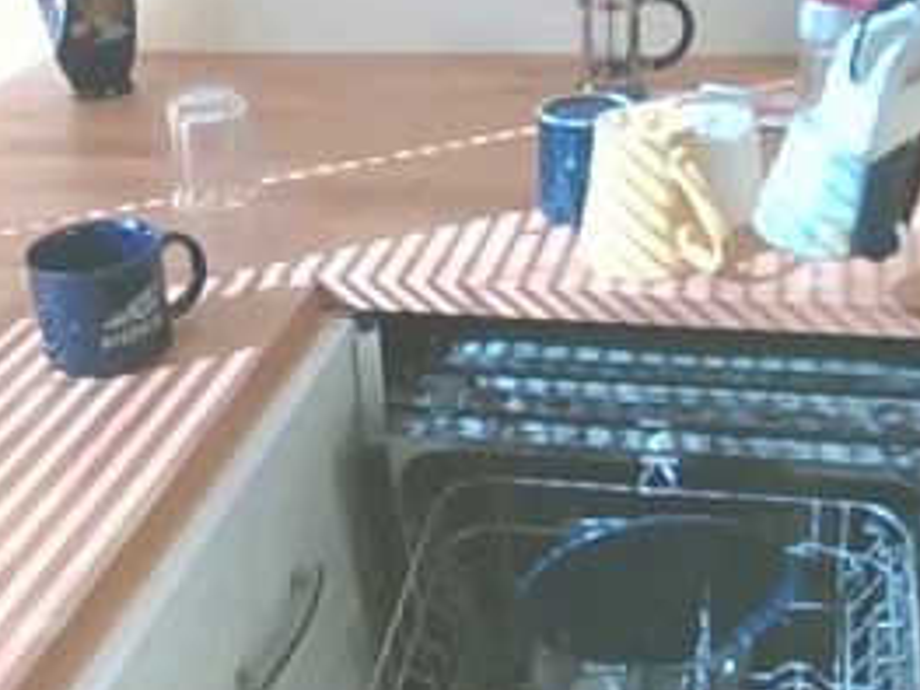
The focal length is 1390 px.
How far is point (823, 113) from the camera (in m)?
0.813
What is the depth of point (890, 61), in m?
0.784
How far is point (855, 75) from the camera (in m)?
0.793
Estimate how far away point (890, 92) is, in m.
0.798
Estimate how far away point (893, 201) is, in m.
0.896
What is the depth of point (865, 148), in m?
0.804
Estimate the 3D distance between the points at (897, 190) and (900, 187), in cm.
0.4
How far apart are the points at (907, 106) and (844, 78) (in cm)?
5.3
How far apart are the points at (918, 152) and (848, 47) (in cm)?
13.3
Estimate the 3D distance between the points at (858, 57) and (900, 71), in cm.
3.1
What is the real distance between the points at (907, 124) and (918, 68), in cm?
3.4
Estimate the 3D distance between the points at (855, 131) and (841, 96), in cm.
2.2
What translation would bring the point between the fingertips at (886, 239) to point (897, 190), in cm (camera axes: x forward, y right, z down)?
-3.5, -0.6, -3.1
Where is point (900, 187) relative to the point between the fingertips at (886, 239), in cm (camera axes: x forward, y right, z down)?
-3.9, -0.5, -3.4
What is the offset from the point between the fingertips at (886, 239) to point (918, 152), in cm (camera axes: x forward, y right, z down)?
-4.6, 0.4, -5.5
